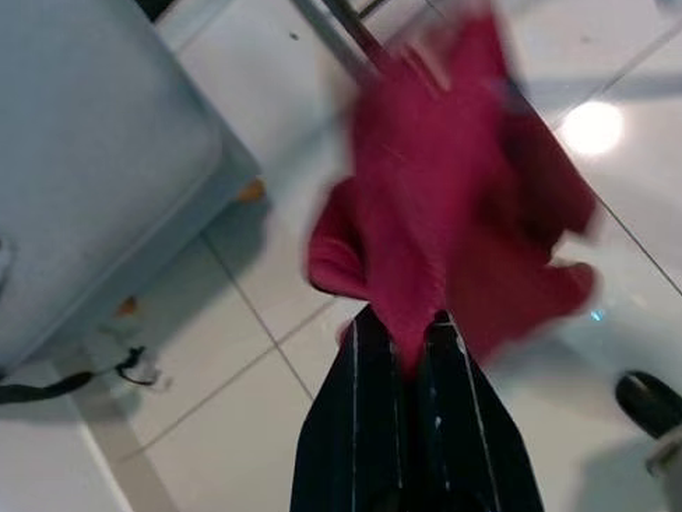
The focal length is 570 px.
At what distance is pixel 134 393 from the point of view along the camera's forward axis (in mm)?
1125

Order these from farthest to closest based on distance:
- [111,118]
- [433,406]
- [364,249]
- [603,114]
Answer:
[603,114], [111,118], [364,249], [433,406]

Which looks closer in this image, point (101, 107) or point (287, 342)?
point (101, 107)

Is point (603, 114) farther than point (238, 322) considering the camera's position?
No

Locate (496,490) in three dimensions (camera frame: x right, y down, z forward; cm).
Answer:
(1.8, 2.7, 6.7)

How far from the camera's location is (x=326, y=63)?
995 mm

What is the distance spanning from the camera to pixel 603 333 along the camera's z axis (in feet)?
2.79

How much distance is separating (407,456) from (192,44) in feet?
3.80

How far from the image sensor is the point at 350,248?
116 mm

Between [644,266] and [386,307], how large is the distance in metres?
0.86

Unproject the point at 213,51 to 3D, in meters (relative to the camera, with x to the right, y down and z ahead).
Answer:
(-0.245, -0.393, 1.085)

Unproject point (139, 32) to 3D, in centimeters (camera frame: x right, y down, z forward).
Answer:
(-26.4, -29.3, 74.2)

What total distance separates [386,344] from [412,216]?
0.091ft

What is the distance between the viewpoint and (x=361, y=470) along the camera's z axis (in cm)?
6.9

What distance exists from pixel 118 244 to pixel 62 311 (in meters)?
0.13

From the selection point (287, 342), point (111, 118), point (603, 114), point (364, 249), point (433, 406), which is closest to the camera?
point (433, 406)

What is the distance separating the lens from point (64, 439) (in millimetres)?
1000

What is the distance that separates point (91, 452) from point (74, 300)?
16.03 inches

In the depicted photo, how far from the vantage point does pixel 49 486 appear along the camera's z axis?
0.93 meters

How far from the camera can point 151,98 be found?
27.53 inches

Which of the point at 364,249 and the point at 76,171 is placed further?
the point at 76,171

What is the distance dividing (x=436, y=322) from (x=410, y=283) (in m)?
0.01

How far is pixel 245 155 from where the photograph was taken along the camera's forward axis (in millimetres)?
839
